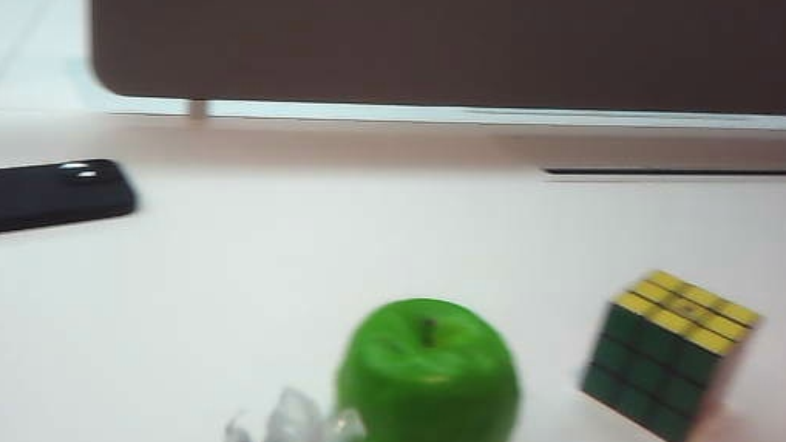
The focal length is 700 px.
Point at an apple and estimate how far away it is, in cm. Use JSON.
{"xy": [428, 374], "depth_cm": 27.3}
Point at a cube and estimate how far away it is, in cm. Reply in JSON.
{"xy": [672, 339], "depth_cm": 33.7}
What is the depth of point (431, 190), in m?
0.597
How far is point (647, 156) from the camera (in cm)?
72.2
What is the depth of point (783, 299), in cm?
49.2
